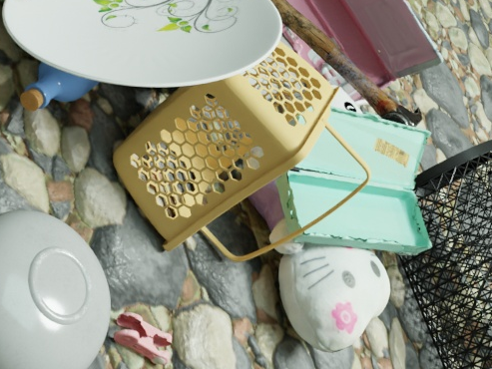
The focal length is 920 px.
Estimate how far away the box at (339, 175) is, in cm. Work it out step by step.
Endpoints: (277, 182), (415, 182)
Actual span ≈ 13.6 cm
Span in pixels = 415 - 277 = 138 px
Depth = focal length · actual span / span in pixels = 920 · 13.6 / 138 = 90.7 cm
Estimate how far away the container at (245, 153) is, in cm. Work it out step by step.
Endpoints: (130, 196), (326, 81)
Actual span ≈ 20.1 cm
Span in pixels = √((326 - 130)² + (196 - 81)²) = 227 px
Depth = focal length · actual span / span in pixels = 920 · 20.1 / 227 = 81.5 cm
